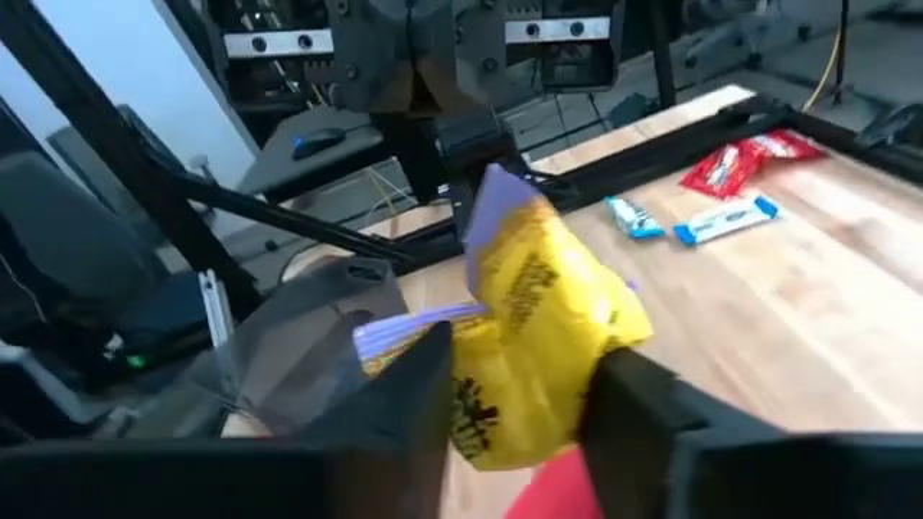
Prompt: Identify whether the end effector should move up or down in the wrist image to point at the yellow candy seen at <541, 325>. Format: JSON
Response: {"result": "up"}

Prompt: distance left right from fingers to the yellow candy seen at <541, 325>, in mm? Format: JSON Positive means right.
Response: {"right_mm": 3}

